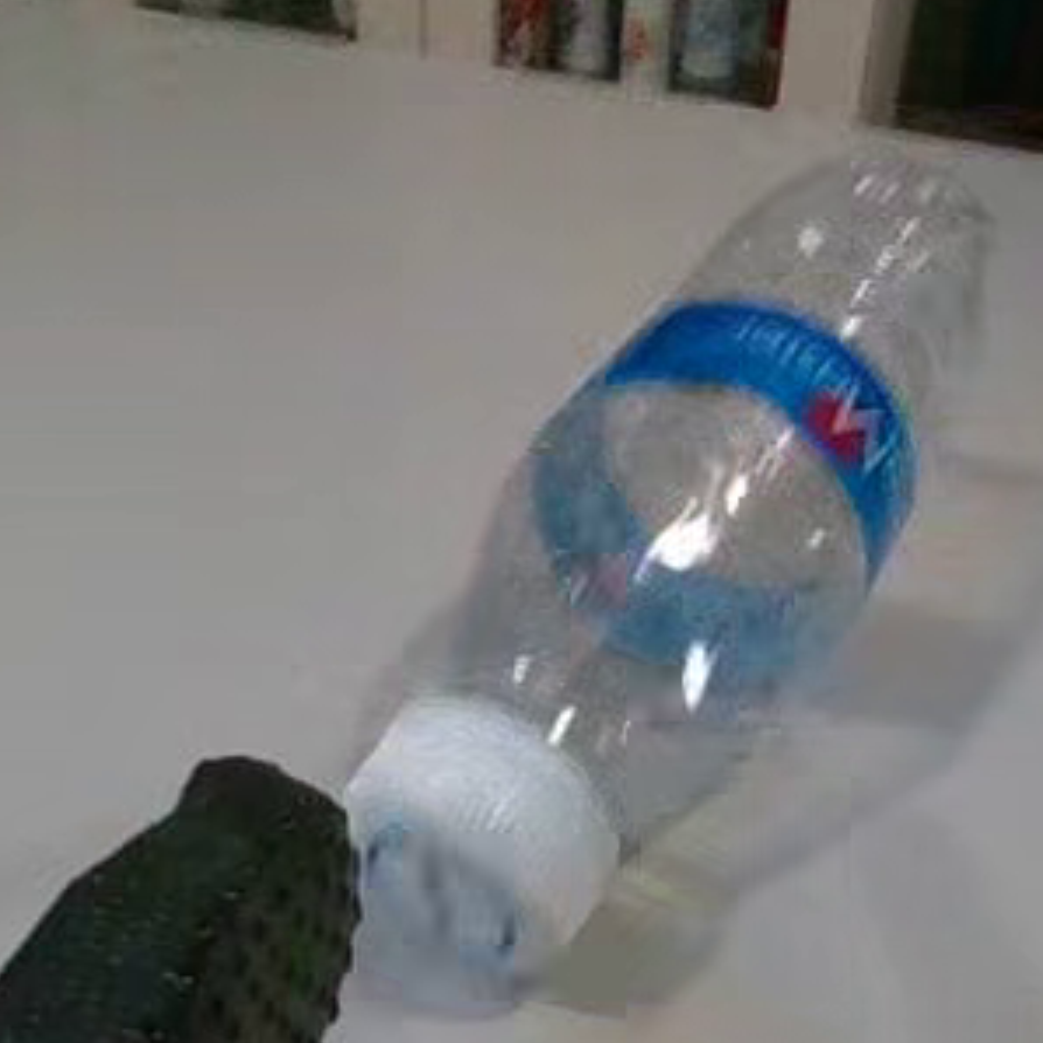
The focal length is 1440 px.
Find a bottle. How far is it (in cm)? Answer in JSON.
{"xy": [701, 519], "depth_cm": 17.5}
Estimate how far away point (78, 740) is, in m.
0.198
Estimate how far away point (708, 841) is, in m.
0.191
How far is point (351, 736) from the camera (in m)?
0.203
